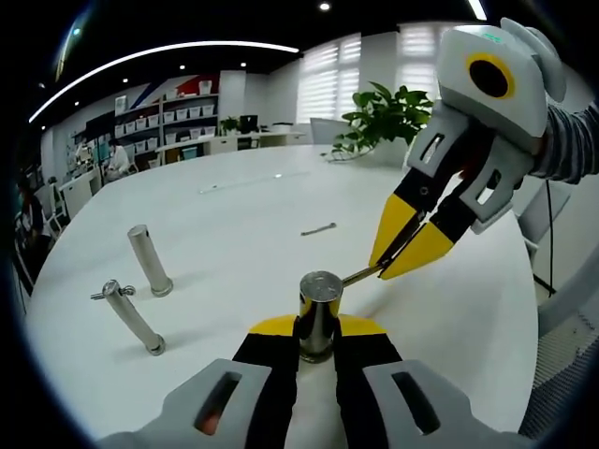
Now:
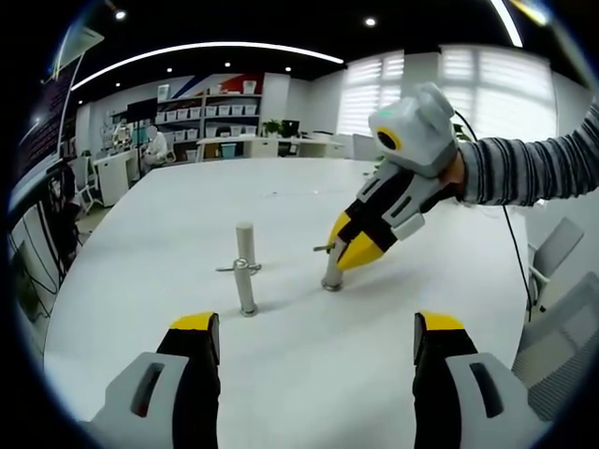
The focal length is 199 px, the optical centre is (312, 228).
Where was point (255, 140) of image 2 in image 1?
[213, 140]
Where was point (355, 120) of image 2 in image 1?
[314, 107]
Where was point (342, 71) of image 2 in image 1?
[298, 60]
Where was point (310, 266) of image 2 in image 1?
[238, 273]
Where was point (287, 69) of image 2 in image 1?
[243, 65]
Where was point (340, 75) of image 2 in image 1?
[296, 64]
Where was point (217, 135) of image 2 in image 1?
[177, 140]
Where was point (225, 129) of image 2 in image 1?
[184, 134]
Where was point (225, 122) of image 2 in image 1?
[183, 126]
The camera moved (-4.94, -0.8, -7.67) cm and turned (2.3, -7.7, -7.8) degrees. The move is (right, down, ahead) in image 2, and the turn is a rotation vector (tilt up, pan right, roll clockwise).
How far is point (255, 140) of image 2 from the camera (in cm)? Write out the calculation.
Same point in image 1: (213, 140)
Lens distortion: too large to triangulate
Depth by eye ≈ 249.8 cm
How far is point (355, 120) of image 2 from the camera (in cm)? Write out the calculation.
Same point in image 1: (314, 107)
Lens distortion: too large to triangulate
Depth by eye ≈ 334.9 cm
